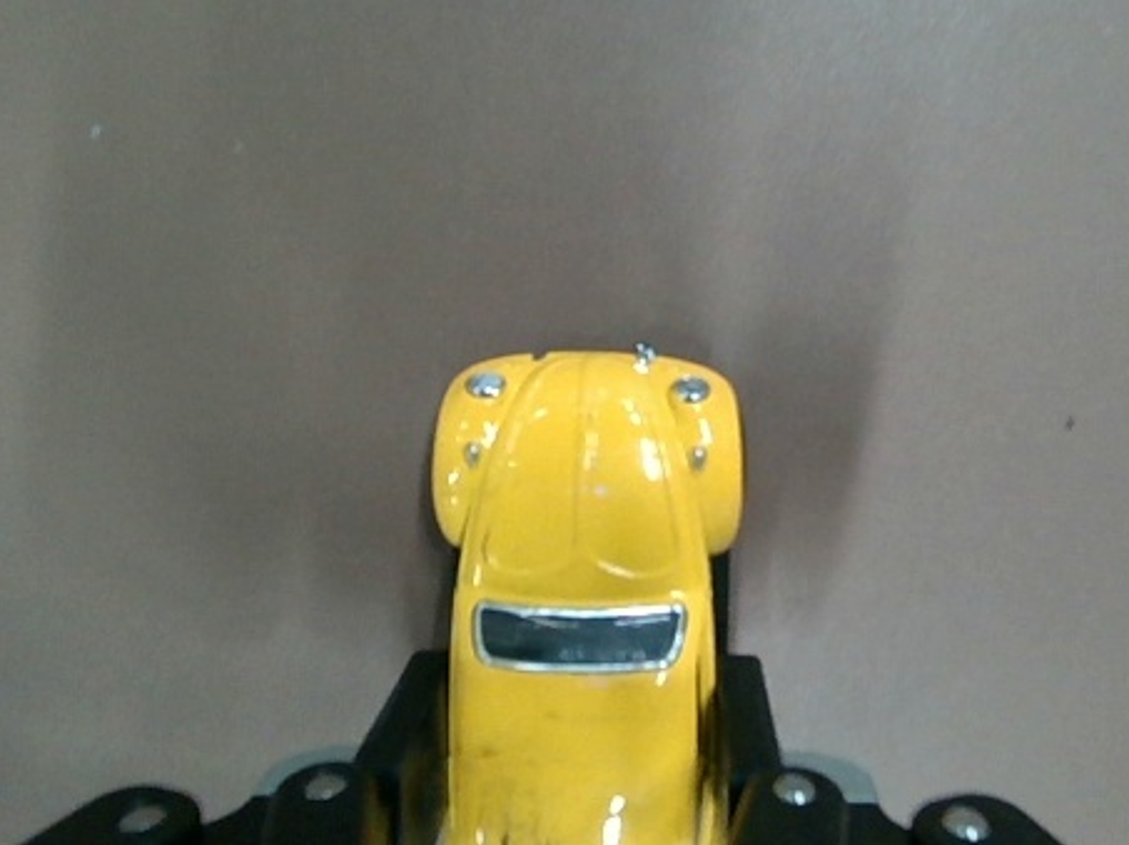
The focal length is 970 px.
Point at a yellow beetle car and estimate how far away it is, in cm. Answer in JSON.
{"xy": [584, 467], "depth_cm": 13.3}
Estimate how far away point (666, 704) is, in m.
0.13
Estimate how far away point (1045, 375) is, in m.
0.16
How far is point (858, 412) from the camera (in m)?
0.16
